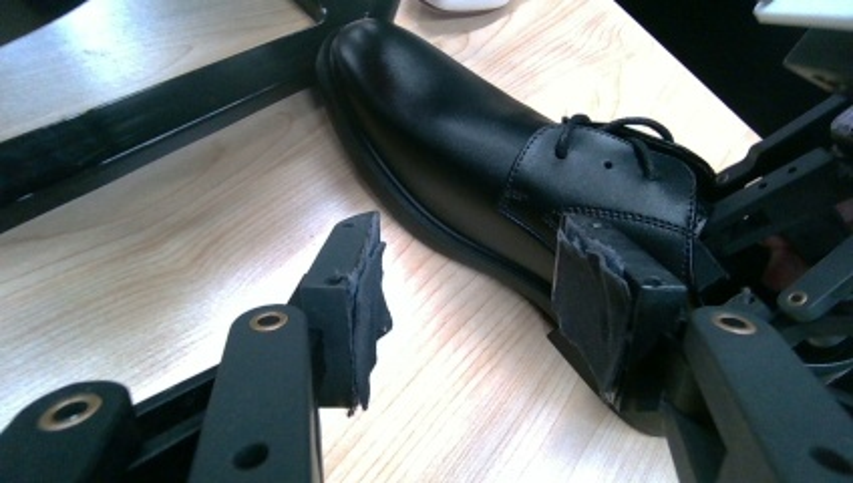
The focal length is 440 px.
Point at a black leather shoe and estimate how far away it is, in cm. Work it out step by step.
Position in the image: (477, 170)
Opposite edges: (333, 118), (693, 252)
Apparent size = sqrt((693 - 333)**2 + (252 - 118)**2) = 384 px
Physical size ~ 18.0 cm
Distance from the camera = focal length * physical size / apparent size = 440 * 18.0 / 384 = 20.6 cm
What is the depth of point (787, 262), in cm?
16.5
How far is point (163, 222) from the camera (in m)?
0.192
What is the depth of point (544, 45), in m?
0.364
